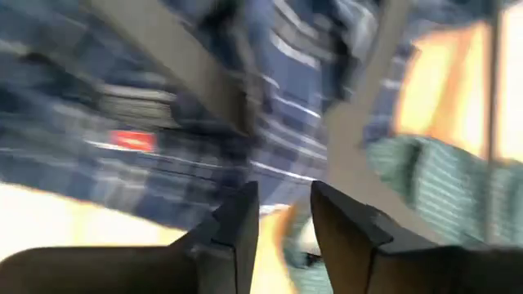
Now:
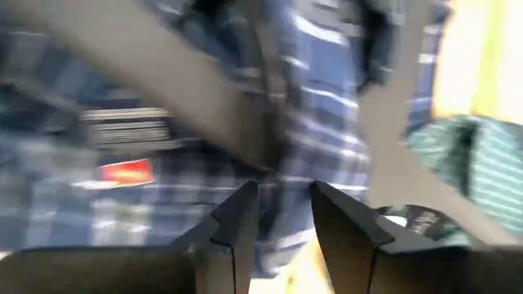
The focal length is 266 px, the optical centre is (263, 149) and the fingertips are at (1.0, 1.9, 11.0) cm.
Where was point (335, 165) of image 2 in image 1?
[295, 159]
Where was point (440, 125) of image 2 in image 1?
[396, 141]
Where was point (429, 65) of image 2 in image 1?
[389, 91]
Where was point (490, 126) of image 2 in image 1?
[436, 148]
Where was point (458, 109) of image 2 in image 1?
[414, 129]
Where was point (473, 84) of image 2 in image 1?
[430, 110]
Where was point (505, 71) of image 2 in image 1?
[459, 104]
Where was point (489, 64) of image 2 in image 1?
[445, 97]
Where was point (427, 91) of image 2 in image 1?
[390, 111]
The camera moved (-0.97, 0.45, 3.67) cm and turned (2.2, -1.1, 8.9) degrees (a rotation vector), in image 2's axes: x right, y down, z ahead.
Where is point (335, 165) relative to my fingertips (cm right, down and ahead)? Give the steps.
Same point in image 1: (295, 159)
Lens distortion: small
Without the rotation = (295, 159) rotated by (-2.2, 1.1, -8.9) degrees = (302, 164)
Disparity in x = 302 - 335 = -33 px
Pixels from centre = 302 - 263 = 39 px
Depth = (focal length * move right - pixels from centre * move ahead) / disparity = (266 * (-0.97) - 39 * 3.67) / (-33) = (-258.02 - 143.13) / (-33) = -401.15 / (-33) = 12.2 cm
Right of the camera = (x - centre x) * depth / focal length = (335 - 263) * 12.2 / 266 = 3.3 cm
Down from the camera = (y - centre y) * depth / focal length = (165 - 149) * 12.2 / 266 = 0.7 cm
From the fingertips = (right, down, depth) - fingertips = (3.3, 0.7, 12.2) - (1.0, 1.9, 11.0) = (2.3, -1.2, 1.2) cm
Would closing now pinch that exact spot? no
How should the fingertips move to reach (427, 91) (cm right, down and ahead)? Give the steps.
Same point in image 1: (390, 111)
Lens distortion: small
Without the rotation = (390, 111) rotated by (-2.2, 1.1, -8.9) degrees = (389, 101)
Disparity in x = 389 - 427 = -38 px
Pixels from centre = 389 - 263 = 126 px
Depth = (focal length * move right - pixels from centre * move ahead) / disparity = (266 * (-0.97) - 126 * 3.67) / (-38) = (-258.02 - 462.42) / (-38) = -720.44 / (-38) = 19.0 cm
Right of the camera = (x - centre x) * depth / focal length = (427 - 263) * 19.0 / 266 = 11.7 cm
Down from the camera = (y - centre y) * depth / focal length = (91 - 149) * 19.0 / 266 = -4.1 cm
From the fingertips = (right, down, depth) - fingertips = (11.7, -4.1, 19.0) - (1.0, 1.9, 11.0) = (10.7, -6.0, 8.0) cm
Would closing now pinch that exact spot? no
